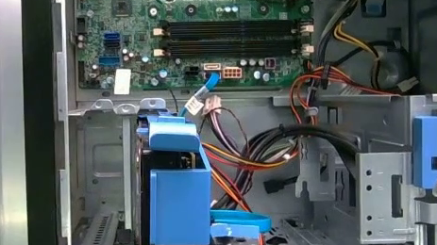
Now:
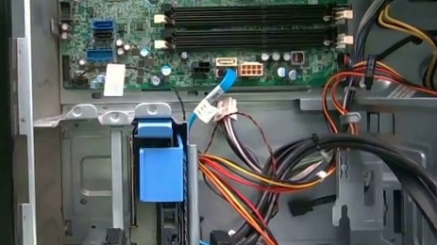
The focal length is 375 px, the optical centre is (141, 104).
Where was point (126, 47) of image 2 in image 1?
[131, 54]
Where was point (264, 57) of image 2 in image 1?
[243, 62]
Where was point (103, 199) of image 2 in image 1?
[111, 179]
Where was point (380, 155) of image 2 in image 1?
[330, 140]
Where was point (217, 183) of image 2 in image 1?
hidden
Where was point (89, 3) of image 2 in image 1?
[100, 18]
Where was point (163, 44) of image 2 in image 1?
[161, 52]
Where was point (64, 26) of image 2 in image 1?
[80, 37]
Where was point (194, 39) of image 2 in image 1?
[186, 47]
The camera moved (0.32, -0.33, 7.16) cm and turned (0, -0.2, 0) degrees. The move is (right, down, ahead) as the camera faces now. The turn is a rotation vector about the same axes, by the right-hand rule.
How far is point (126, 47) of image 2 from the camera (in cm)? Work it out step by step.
Same point in image 1: (131, 54)
Lens distortion: small
Corrected for the turn = (131, 54) rotated by (0, 0.2, 0) degrees = (132, 54)
Disparity in y = 54 - 47 = 7 px, too small to triangulate
Depth by eye ≈ 30.9 cm
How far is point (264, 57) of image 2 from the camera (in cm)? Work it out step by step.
Same point in image 1: (243, 62)
Lens distortion: small
Corrected for the turn = (243, 62) rotated by (0, 0.2, 0) degrees = (244, 62)
Disparity in x = 244 - 264 = -20 px
Pixels from centre = 244 - 141 = 103 px
Depth = (focal length · move right - pixels from centre · move ahead) / disparity = (375 · 0.32 - 103 · 7.16) / (-20) = (120 - 737.48) / (-20) = -617.48 / (-20) = 30.9 cm
